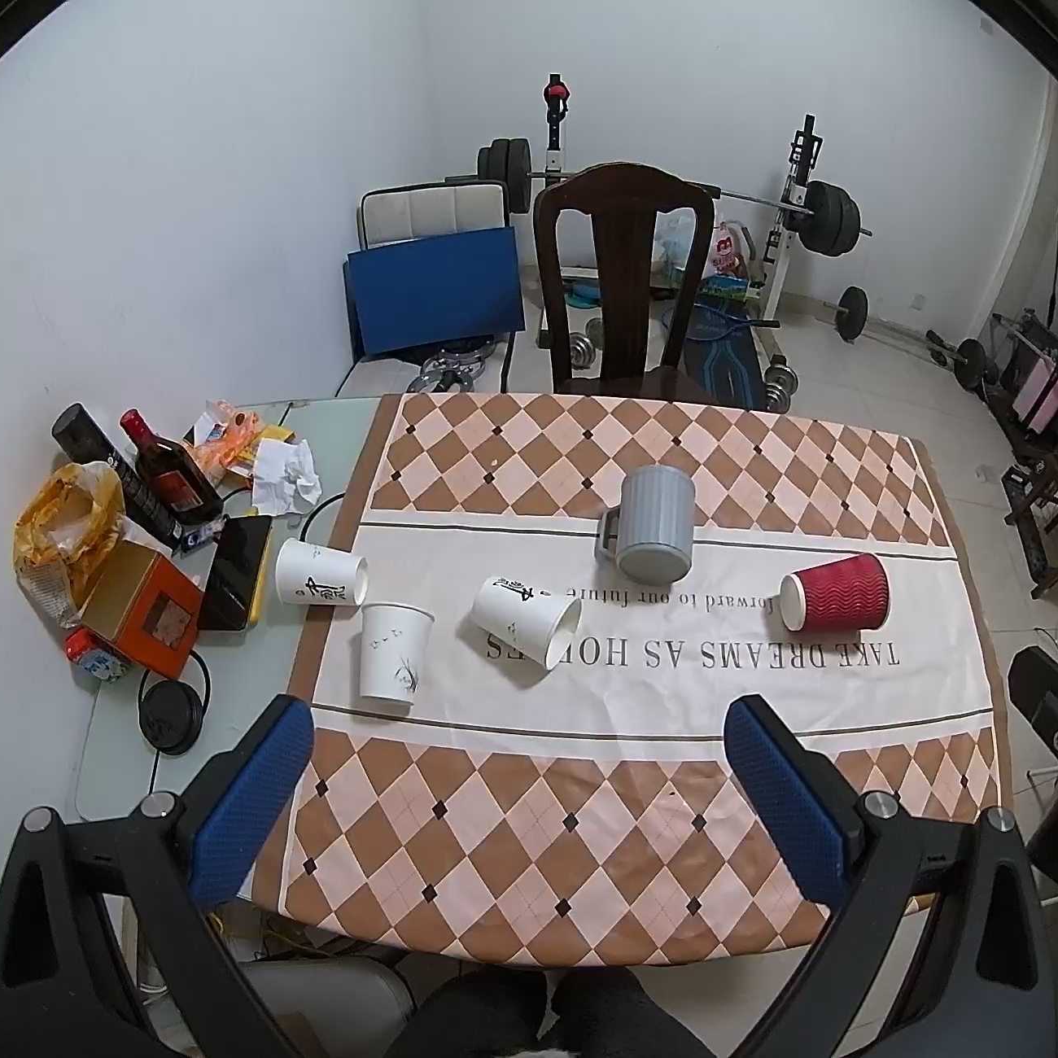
Prompt: If this picture were rotated 180 degrees, would the bottle seen at (166, 465) end up to the left or right of the white paper cup seen at (536, 622)?
Response: Right.

Prompt: If I stand where the camera is, which way do I move my hand to go from the red ribbed paper cup seen at (844, 592) to the bottle seen at (166, 465), right or left?
Response: Left.

Prompt: If the gripper were lined up over the white paper cup seen at (536, 622) but meant to reach the red ribbed paper cup seen at (844, 592), which way should it shift in the image, right or left?
Response: Right.

